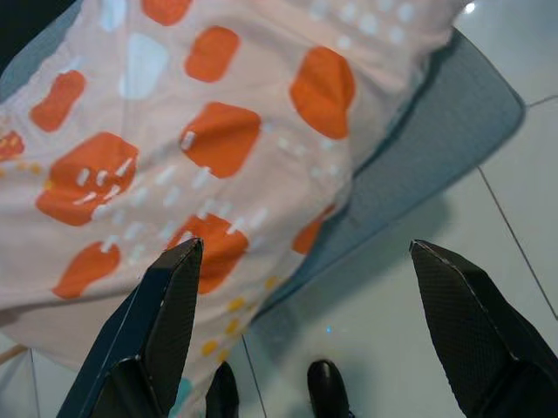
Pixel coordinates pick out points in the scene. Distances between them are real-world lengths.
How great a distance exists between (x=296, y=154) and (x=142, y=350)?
217 mm

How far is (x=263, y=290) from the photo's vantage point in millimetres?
295

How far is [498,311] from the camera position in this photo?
7.6 centimetres

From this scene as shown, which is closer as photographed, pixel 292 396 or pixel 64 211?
pixel 64 211

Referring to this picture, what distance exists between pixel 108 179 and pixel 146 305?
0.751 feet

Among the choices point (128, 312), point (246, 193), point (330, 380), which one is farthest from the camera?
point (330, 380)

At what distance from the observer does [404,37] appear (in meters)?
0.28

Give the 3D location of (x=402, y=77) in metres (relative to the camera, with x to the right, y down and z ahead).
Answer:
(0.103, -0.105, 0.296)

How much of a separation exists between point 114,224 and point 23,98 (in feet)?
0.60

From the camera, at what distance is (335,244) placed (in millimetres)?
385

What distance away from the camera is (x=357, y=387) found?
2.215 ft

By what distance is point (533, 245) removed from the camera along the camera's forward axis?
2.070 feet

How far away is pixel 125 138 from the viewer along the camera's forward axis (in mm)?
280

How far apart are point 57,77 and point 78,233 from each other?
16.0 centimetres

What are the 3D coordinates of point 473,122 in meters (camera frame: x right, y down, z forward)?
(0.206, -0.085, 0.373)

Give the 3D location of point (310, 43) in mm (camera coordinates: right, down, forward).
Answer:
(25, -122, 272)

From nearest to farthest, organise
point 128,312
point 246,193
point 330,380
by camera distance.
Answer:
point 128,312 < point 246,193 < point 330,380

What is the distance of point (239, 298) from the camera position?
0.28 m

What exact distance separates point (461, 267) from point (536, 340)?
2.3cm

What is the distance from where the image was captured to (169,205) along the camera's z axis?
0.874 ft

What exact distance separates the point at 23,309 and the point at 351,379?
58.5 cm

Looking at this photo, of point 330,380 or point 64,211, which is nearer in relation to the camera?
point 64,211

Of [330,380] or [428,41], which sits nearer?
[428,41]
